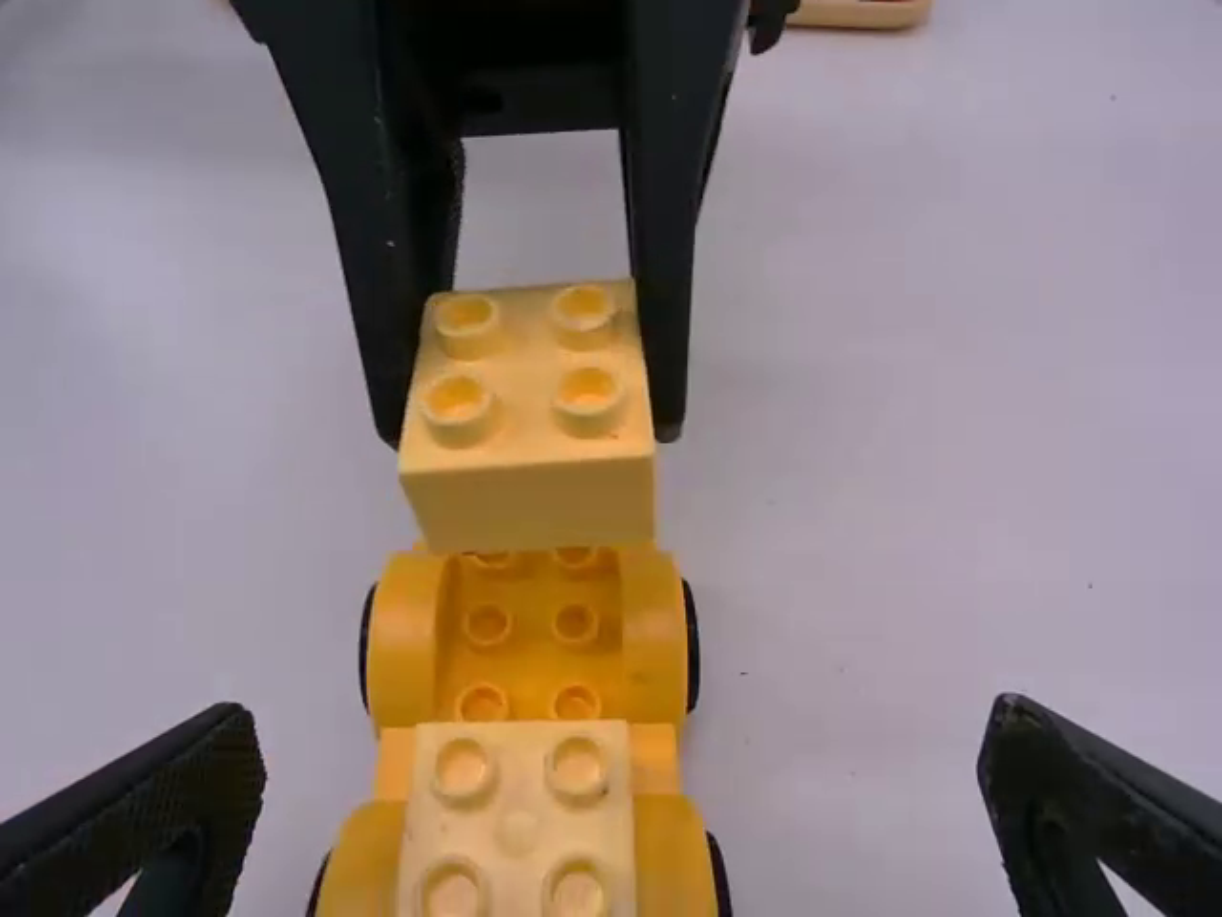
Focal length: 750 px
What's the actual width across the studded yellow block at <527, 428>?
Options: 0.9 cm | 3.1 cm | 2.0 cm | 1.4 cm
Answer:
3.1 cm
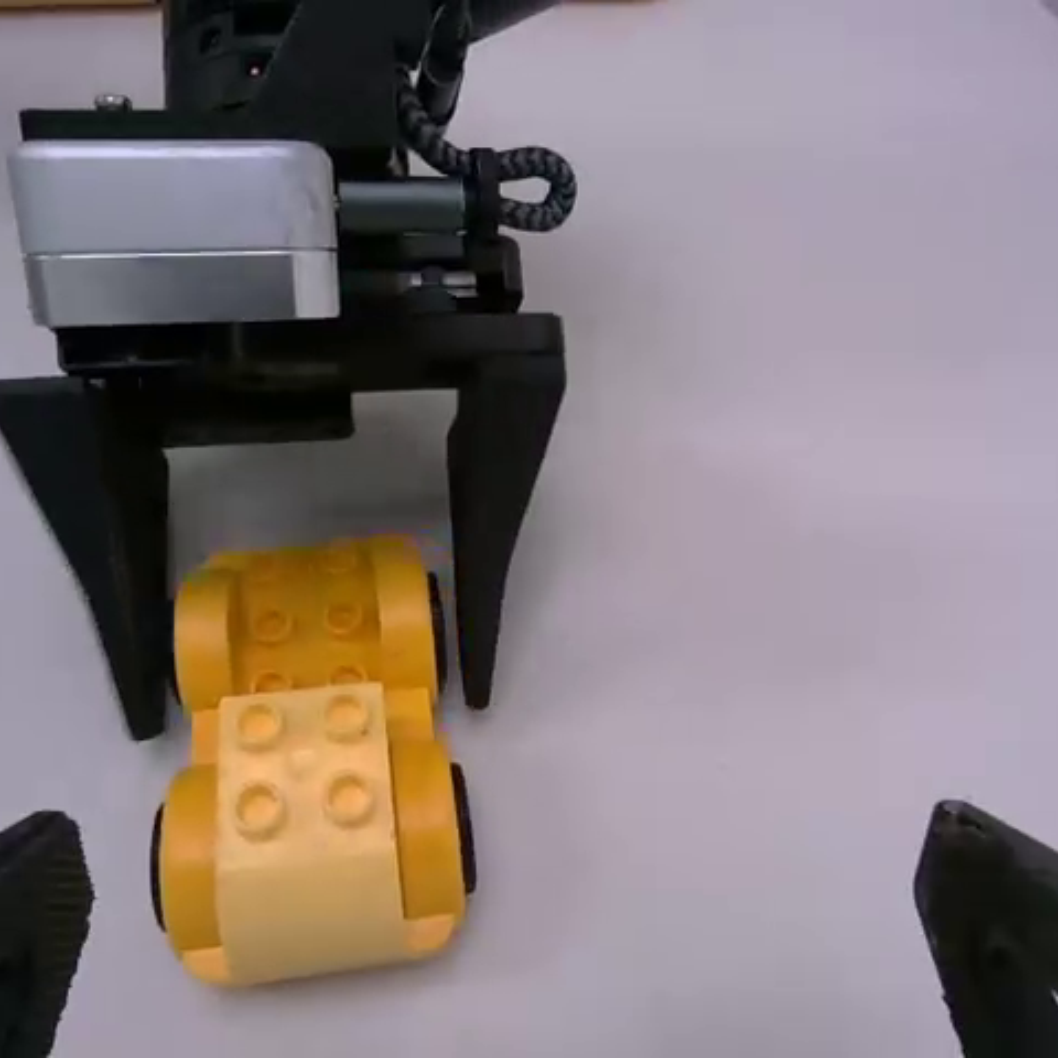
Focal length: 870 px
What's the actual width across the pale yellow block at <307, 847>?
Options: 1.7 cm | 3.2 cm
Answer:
3.2 cm
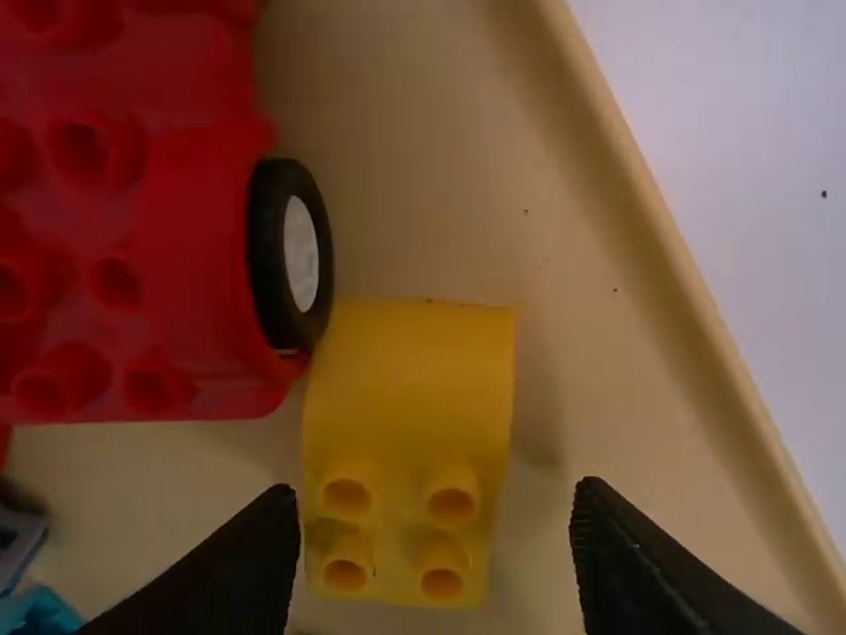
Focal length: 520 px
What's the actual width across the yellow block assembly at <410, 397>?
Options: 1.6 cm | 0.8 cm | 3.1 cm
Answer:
3.1 cm
